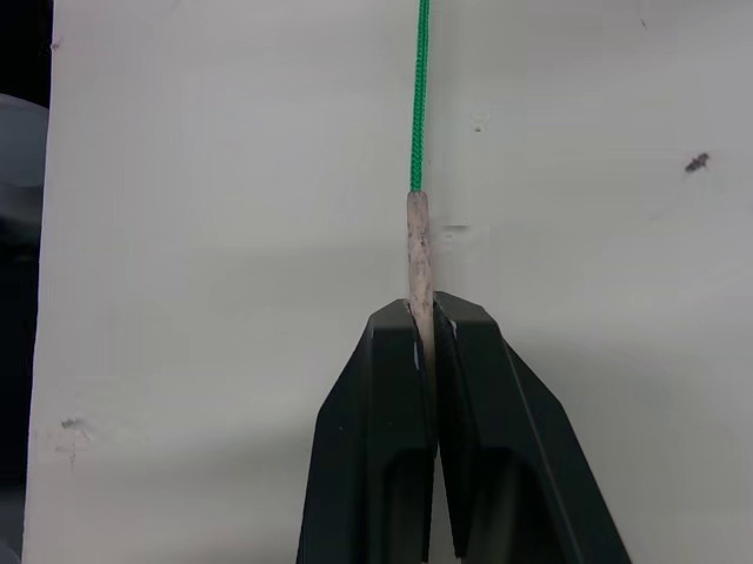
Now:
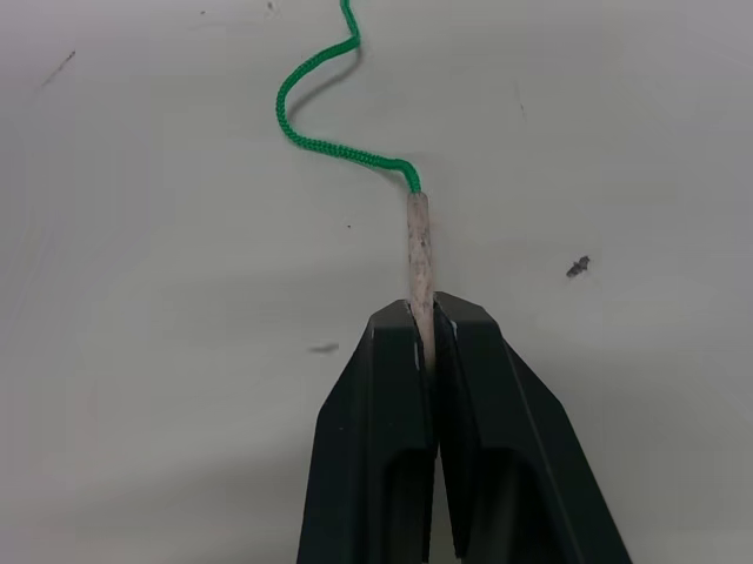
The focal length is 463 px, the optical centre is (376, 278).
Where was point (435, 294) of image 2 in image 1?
on the gripper
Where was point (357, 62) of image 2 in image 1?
out of view
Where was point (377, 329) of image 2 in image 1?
on the gripper
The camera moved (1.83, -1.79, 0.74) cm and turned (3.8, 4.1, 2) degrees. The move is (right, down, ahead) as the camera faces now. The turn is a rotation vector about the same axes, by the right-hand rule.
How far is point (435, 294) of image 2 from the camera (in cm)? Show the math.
Same point in image 1: it moves with the camera, so can't triangulate
Estimated depth ≈ 9.2 cm
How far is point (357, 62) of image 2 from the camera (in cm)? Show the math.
Same point in image 1: out of view, so can't triangulate
Estimated depth ≈ 14.1 cm
